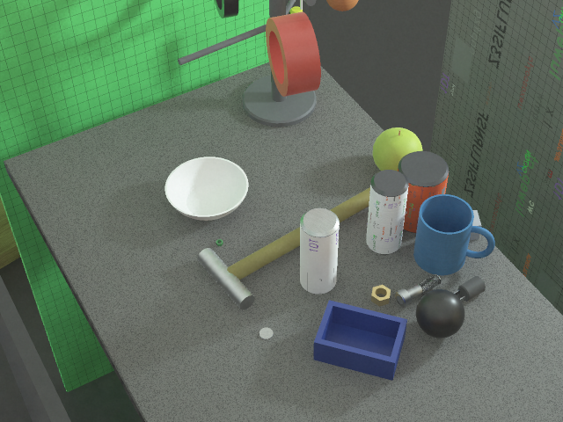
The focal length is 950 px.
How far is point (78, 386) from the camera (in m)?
2.251
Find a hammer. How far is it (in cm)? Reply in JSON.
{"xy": [266, 255], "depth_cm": 138.6}
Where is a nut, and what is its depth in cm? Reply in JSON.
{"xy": [383, 291], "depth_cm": 135.9}
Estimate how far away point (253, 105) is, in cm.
162.5
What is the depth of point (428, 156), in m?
1.398
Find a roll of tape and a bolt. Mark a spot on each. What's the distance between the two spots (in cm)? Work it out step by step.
Roll of tape: pixel (293, 53), depth ~ 129.4 cm
Bolt: pixel (416, 290), depth ~ 134.4 cm
Gap in the image plane ~ 37.3 cm
Depth gap = 134.4 - 129.4 = 5.0 cm
Total distance = sqrt(gap in the image plane**2 + depth gap**2) = sqrt(37.3**2 + 5.0**2) = 37.6 cm
